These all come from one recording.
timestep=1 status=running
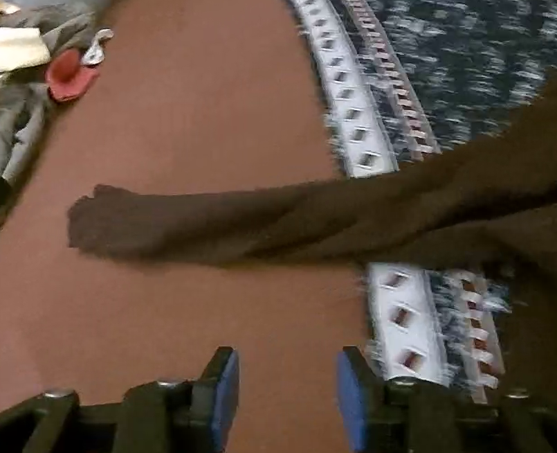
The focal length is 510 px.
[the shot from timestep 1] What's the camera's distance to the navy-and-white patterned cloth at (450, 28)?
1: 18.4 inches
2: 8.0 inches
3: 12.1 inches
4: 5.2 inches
3: 12.1 inches
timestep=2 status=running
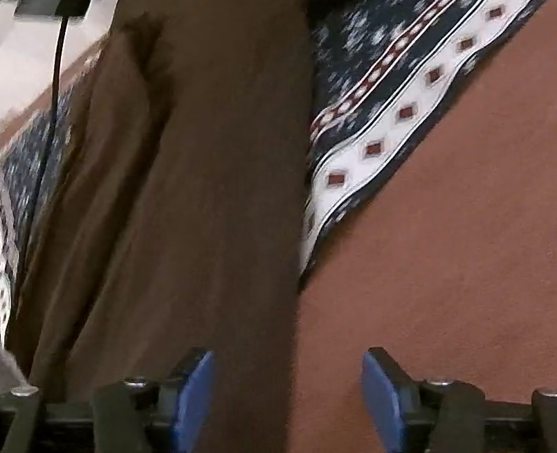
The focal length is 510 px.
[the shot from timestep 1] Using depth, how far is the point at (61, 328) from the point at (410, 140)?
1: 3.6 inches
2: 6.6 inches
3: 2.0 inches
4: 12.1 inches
4: 12.1 inches
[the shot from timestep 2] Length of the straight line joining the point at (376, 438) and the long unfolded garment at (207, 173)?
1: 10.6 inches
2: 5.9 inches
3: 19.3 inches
2: 5.9 inches
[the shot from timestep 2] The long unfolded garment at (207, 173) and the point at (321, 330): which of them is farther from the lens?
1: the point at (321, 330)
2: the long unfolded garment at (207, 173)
2: the long unfolded garment at (207, 173)
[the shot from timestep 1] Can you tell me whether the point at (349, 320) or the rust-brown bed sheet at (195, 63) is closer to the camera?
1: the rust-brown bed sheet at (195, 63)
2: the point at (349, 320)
2: the point at (349, 320)
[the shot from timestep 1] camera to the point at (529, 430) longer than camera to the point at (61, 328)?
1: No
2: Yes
1: No
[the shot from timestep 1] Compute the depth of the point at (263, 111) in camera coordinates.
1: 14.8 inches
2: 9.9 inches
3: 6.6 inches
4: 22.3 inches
1: 14.8 inches
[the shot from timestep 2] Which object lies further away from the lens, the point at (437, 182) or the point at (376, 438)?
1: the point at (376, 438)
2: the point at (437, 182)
2: the point at (437, 182)
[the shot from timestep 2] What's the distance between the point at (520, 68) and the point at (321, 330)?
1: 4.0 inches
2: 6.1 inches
1: 4.0 inches
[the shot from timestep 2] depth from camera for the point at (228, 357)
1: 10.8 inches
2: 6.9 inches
2: 6.9 inches
